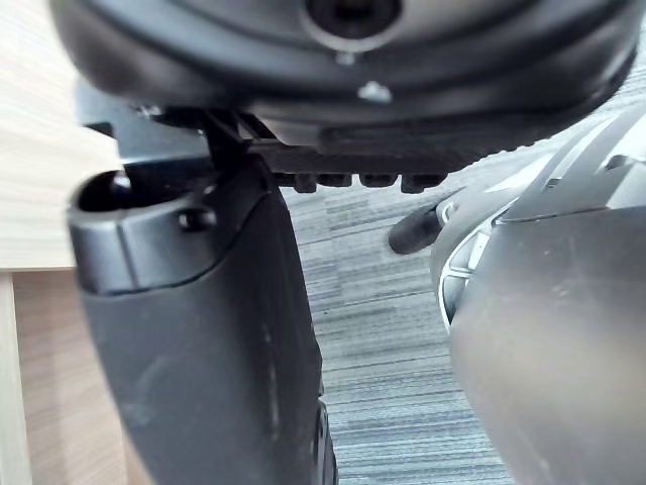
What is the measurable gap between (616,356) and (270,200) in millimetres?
105

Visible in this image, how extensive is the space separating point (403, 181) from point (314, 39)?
6.2cm

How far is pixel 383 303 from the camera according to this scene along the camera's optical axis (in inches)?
23.99

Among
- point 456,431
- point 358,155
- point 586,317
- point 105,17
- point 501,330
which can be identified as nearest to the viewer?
point 105,17

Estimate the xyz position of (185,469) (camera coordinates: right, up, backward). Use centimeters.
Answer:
(-2.8, -4.4, -6.0)

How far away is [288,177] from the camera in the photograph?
0.318 ft

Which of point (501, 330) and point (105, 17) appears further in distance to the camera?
point (501, 330)

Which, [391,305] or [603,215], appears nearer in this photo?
[603,215]

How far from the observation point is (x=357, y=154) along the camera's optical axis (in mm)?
73

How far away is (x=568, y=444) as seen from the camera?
9.3 centimetres

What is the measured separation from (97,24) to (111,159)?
1.080 ft

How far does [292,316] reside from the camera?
7.1cm

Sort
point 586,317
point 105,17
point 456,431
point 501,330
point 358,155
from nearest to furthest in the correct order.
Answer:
point 105,17 < point 358,155 < point 586,317 < point 501,330 < point 456,431

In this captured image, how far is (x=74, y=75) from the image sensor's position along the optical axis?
28.8cm

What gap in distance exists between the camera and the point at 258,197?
6.2cm

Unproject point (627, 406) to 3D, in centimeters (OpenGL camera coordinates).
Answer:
(7.9, -4.2, -7.9)

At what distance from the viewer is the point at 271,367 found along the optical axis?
0.200 ft

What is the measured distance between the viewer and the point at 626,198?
0.105 m

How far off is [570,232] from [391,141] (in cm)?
10.1

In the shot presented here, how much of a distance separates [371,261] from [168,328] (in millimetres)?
582

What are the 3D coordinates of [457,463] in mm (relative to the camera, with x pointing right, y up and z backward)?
(236, -392, -559)

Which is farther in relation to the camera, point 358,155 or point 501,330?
point 501,330
